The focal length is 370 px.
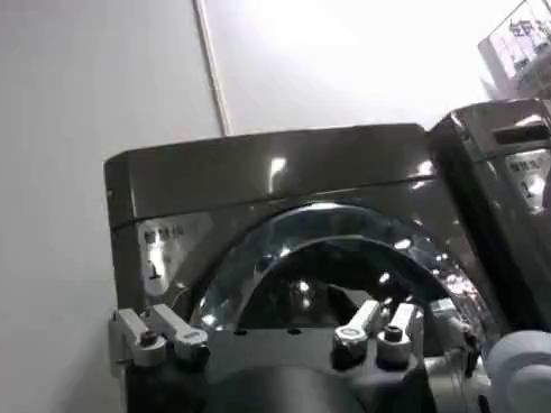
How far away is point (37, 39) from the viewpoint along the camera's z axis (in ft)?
4.968

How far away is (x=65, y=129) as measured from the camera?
4.621ft

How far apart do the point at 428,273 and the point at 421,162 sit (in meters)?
0.246

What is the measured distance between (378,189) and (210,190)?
317mm

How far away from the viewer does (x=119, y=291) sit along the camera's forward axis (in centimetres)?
55.3

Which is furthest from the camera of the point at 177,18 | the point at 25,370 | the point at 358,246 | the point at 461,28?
the point at 461,28

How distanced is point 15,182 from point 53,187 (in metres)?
0.134

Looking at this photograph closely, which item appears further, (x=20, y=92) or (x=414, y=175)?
(x=20, y=92)

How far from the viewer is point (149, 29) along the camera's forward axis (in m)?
1.705

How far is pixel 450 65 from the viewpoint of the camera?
225.3 centimetres

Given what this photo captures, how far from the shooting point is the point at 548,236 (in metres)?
0.783

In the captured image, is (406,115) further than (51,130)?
Yes

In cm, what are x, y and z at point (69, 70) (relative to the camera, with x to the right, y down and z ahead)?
(-88.5, -58.5, 150.7)

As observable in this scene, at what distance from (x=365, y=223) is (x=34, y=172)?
125.5 cm

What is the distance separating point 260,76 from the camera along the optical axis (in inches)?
70.89

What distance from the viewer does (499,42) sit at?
243.0cm

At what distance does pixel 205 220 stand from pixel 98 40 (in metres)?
1.441

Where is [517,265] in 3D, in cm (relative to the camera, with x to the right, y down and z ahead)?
(47.2, 11.5, 76.5)

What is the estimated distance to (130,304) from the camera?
543mm

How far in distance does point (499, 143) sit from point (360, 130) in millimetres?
336

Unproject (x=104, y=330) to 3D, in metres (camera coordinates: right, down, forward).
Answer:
(-0.581, 0.422, 1.207)

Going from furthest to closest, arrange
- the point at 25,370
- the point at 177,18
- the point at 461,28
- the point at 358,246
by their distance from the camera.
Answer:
the point at 461,28 > the point at 177,18 > the point at 25,370 > the point at 358,246

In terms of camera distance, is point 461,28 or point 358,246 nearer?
point 358,246
